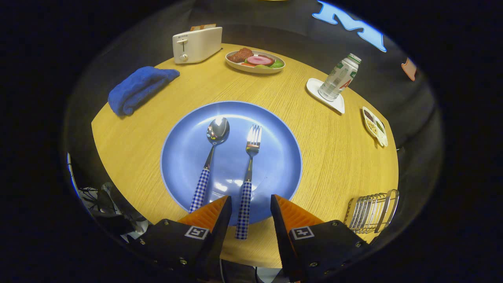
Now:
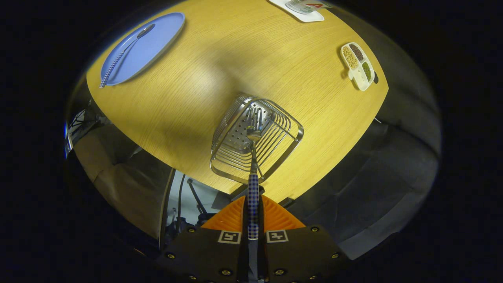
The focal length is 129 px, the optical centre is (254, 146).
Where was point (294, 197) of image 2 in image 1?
hidden
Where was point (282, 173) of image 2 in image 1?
hidden
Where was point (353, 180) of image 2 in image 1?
hidden
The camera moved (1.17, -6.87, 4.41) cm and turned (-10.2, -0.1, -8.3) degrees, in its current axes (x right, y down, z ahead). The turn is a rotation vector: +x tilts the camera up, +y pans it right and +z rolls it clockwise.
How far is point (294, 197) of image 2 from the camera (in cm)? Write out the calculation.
Match in image 1: hidden, so can't triangulate
Estimated depth: about 35.6 cm
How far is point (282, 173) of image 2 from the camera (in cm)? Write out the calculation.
Match in image 1: hidden, so can't triangulate
Estimated depth: about 29.1 cm
